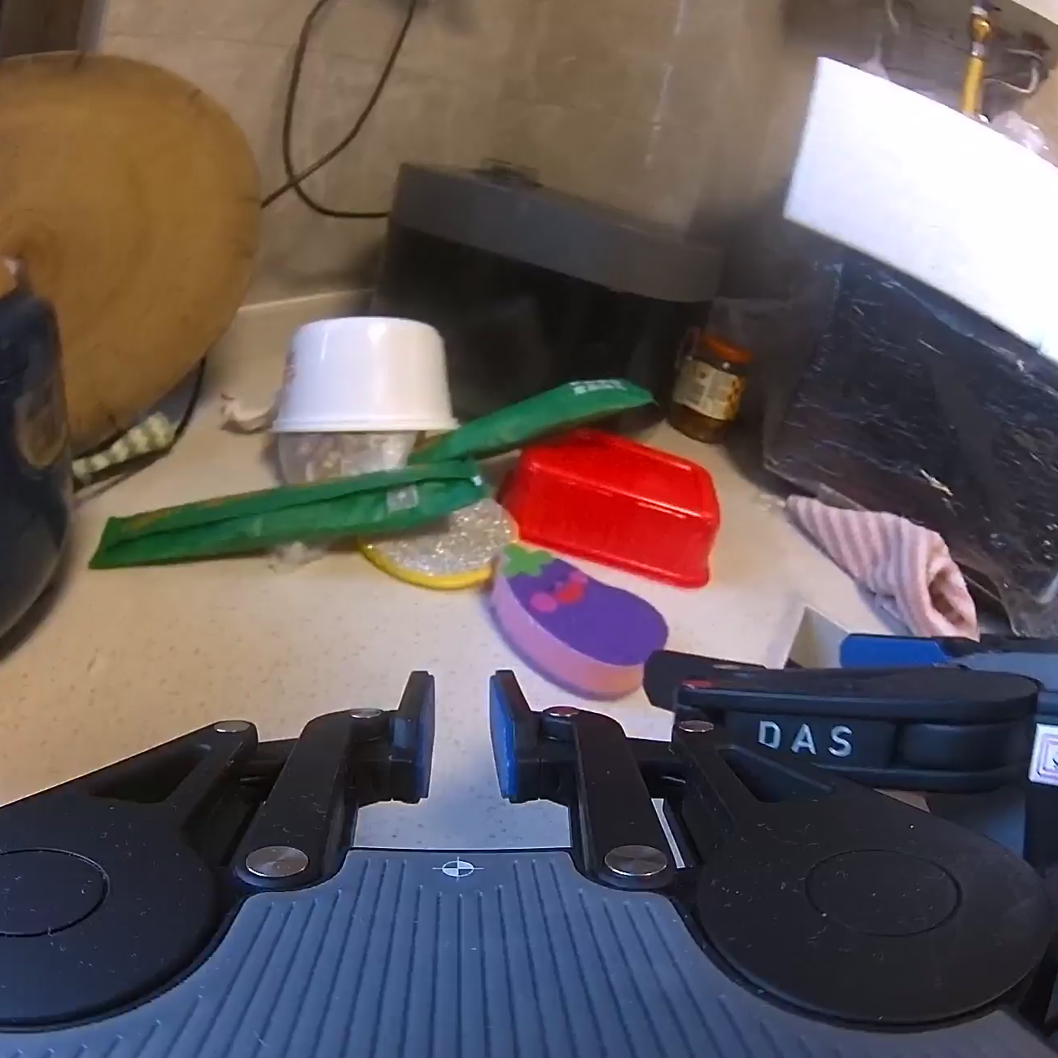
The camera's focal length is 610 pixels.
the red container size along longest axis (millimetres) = 153
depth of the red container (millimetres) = 415
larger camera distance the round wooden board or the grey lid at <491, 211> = grey lid
